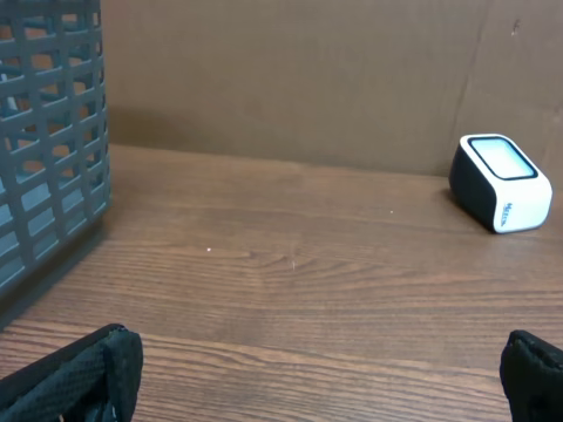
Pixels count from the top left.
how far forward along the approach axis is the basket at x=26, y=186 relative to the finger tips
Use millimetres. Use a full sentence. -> Measured along the approach axis, the fingertips are short of the basket at x=26, y=186 by 179 mm.
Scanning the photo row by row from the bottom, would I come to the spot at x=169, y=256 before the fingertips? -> No.
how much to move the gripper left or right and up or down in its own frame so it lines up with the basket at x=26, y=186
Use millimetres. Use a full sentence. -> The in-plane displacement from the gripper axis to the basket at x=26, y=186 amounts to 209 mm to the left and 31 mm down.
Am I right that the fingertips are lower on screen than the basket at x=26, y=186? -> Yes.
